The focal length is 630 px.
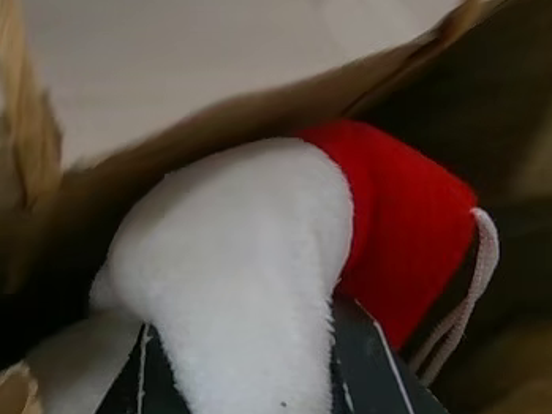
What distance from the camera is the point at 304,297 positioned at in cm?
6.9

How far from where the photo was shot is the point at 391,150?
0.330ft

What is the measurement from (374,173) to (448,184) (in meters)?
0.014

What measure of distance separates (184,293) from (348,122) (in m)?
0.043

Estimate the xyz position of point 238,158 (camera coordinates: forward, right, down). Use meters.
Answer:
(0.082, -0.005, -0.006)

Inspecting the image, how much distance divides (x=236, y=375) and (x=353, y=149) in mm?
45

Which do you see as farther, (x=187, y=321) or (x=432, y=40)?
(x=432, y=40)

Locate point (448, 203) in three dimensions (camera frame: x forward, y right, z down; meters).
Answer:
(0.104, 0.027, 0.000)

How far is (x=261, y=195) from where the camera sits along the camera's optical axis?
7.7cm

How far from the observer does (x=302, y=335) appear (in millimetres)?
67

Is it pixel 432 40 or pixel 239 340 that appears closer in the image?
pixel 239 340

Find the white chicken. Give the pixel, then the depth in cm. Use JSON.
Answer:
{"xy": [238, 277], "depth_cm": 6.9}

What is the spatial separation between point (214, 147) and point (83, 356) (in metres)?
0.035

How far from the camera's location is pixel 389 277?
102 mm

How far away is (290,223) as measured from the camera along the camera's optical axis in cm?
7.5

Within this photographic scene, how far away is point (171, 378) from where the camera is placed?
0.066 meters

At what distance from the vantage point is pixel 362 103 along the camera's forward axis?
0.332 feet
